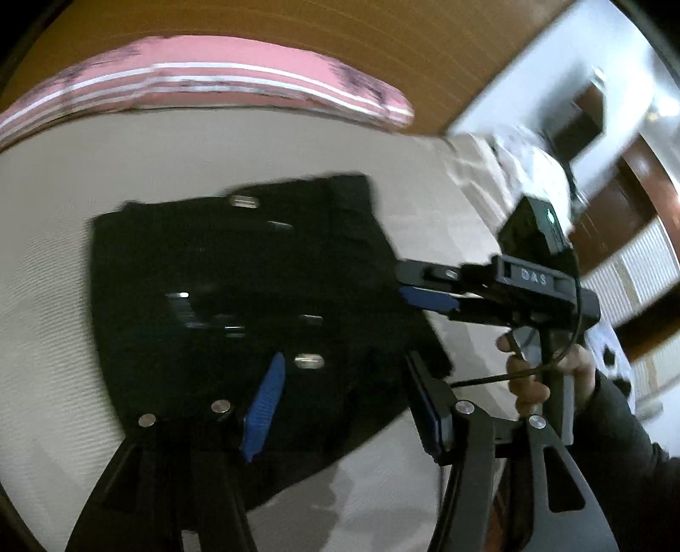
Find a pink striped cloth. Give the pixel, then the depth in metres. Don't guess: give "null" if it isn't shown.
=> column 204, row 80, 0.243 metres
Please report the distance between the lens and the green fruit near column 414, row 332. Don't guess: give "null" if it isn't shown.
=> null
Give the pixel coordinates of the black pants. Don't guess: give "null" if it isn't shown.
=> column 238, row 306
